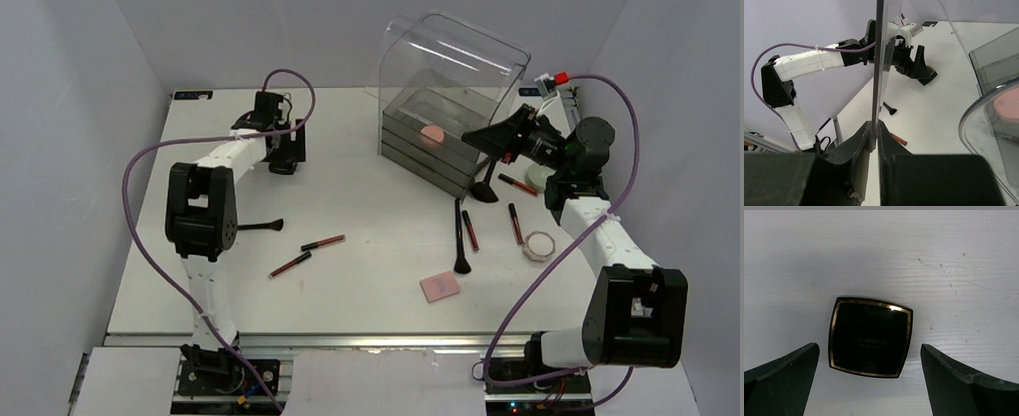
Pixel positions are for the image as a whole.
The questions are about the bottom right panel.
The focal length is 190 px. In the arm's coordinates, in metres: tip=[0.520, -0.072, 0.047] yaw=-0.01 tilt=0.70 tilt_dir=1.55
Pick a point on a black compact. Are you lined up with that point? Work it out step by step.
Black compact: pixel (869, 330)
Going straight down, the gripper lands at: (869, 346)
Offset right in the image ≈ 0.001 m
Offset up in the image ≈ 0.013 m
Image right, in the arm's axes = (cos(yaw), sin(yaw)) = (cos(-0.01), sin(-0.01)) = (1.000, -0.010)
Image up, in the arm's axes = (-sin(yaw), cos(yaw)) = (0.010, 1.000)
Move = offset right × image right + offset up × image up = 0.001 × (1.000, -0.010) + 0.013 × (0.010, 1.000) = (0.001, 0.013) m
Target = tip + move = (0.520, -0.072) + (0.001, 0.013) = (0.521, -0.059) m
Length of the move = √(0.001² + 0.013²) = 0.013 m
Lined up (within 0.02 m)? 0.013 < 0.02, so yes
